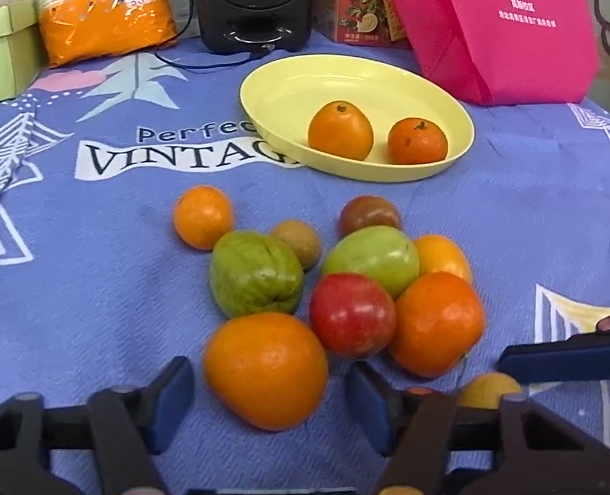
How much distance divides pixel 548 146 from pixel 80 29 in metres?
0.48

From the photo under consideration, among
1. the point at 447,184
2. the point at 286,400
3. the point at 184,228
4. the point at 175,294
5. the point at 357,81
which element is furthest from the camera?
the point at 357,81

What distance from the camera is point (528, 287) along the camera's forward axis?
212 mm

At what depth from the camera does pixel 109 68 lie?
390mm

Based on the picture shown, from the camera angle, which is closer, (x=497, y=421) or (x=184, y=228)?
(x=497, y=421)

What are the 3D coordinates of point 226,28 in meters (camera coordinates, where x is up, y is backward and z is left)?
(0.231, -0.416, 0.078)

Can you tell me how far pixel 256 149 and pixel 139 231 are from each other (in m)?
0.11

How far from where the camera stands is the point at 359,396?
12.5 cm

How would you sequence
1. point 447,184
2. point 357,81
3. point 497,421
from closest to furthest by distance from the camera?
1. point 497,421
2. point 447,184
3. point 357,81

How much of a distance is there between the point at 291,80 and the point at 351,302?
0.28 m

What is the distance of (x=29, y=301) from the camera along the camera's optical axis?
0.17 meters

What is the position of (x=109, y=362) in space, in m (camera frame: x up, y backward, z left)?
(-0.045, -0.156, 0.076)

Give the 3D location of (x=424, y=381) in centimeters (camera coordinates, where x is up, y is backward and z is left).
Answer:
(-5.3, -16.6, -4.8)

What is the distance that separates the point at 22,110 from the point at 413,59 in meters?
0.41

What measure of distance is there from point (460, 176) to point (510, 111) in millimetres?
174

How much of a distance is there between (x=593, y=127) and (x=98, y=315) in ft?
1.70

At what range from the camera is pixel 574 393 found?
6.16 inches

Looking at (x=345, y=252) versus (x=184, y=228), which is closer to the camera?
(x=345, y=252)

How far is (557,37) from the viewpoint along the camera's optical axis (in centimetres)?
44.0

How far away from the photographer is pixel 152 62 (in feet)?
1.32

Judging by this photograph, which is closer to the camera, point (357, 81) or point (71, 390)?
point (71, 390)

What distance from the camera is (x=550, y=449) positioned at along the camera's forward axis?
74 mm

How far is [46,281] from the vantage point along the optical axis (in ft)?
0.60
